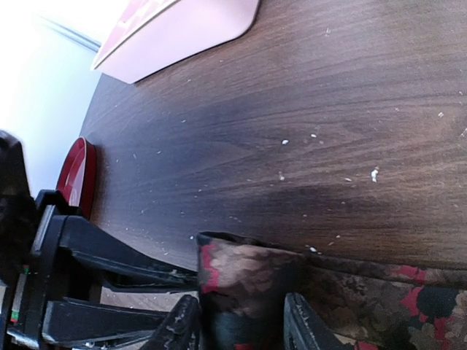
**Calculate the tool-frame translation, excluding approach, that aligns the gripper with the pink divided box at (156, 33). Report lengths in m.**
0.093 metres to the left; 0.138 metres up

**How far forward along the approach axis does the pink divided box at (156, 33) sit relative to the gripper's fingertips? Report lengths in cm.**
22.0 centimetres

